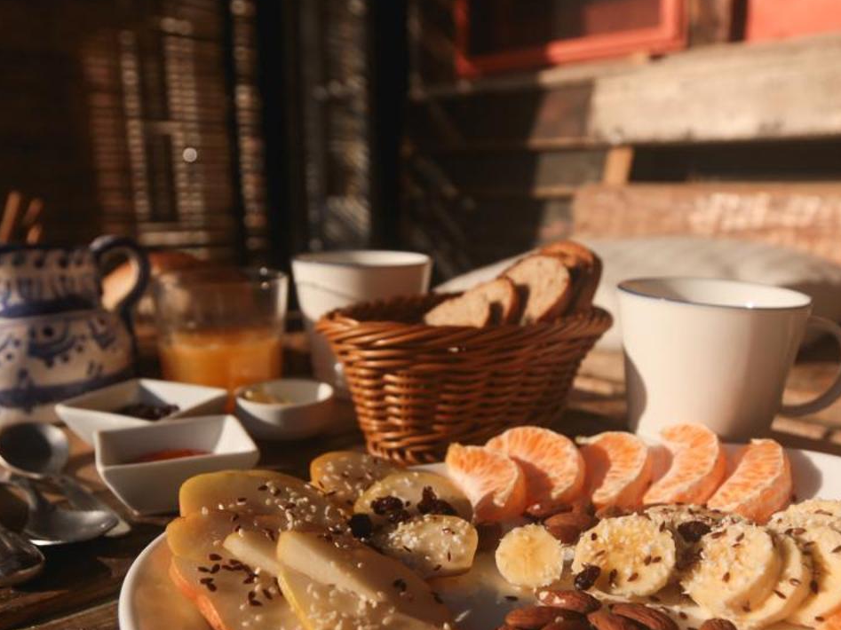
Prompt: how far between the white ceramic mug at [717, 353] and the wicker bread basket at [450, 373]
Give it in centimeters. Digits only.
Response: 13.1

